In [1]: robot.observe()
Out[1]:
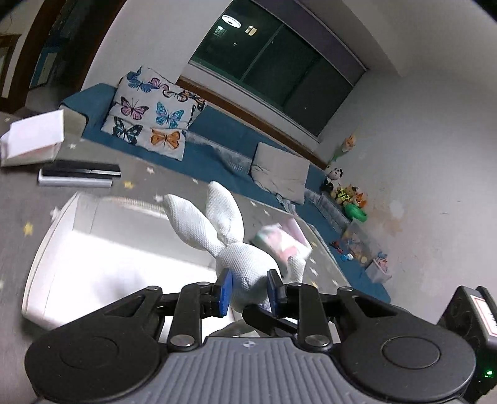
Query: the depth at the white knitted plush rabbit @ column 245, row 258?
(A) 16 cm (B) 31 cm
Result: A
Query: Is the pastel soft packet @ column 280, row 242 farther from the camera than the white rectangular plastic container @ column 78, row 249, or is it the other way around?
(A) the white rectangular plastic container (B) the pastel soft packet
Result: B
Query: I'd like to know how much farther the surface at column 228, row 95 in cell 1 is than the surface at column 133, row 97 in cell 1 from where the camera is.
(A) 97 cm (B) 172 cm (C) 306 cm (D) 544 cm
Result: A
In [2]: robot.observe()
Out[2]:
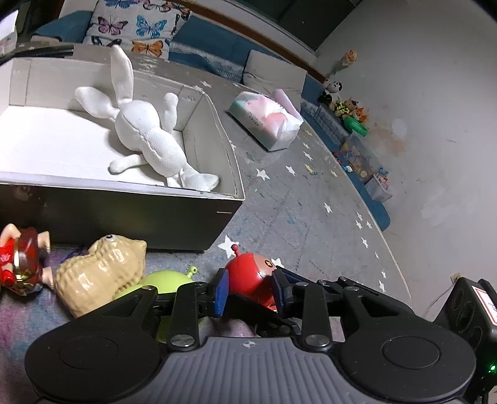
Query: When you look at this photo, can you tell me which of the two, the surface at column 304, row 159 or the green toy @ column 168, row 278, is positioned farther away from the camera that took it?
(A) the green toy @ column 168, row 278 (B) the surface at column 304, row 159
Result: B
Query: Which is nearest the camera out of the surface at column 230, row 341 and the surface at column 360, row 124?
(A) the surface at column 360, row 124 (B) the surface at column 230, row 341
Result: B
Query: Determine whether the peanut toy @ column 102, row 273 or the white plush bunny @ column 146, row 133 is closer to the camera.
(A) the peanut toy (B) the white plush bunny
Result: A
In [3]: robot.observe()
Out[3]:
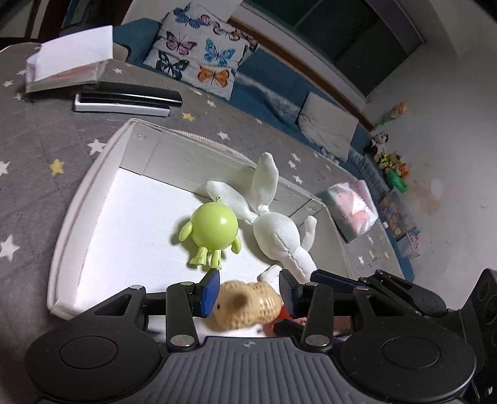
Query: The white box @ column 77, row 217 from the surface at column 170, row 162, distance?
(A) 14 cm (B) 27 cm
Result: A
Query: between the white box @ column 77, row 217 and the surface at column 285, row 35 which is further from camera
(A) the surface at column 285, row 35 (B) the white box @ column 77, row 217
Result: A
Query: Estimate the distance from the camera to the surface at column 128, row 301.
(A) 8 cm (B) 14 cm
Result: A
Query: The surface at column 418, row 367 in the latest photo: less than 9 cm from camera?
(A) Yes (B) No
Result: A
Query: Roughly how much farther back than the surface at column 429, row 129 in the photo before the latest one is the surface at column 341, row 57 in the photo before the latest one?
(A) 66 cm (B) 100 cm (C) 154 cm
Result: A
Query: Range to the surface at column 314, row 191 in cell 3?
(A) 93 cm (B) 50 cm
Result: B
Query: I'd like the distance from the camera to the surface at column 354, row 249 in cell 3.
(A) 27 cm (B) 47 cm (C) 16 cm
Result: B
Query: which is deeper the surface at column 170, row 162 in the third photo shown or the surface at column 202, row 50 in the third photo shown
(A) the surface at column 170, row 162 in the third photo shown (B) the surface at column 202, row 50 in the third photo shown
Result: B
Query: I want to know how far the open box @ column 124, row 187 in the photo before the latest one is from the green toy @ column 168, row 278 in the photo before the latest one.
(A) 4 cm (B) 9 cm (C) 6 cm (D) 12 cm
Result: C
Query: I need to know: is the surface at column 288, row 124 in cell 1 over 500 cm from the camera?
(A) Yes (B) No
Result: B
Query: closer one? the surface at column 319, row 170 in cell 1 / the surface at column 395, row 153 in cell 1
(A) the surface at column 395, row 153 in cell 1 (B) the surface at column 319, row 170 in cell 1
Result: A
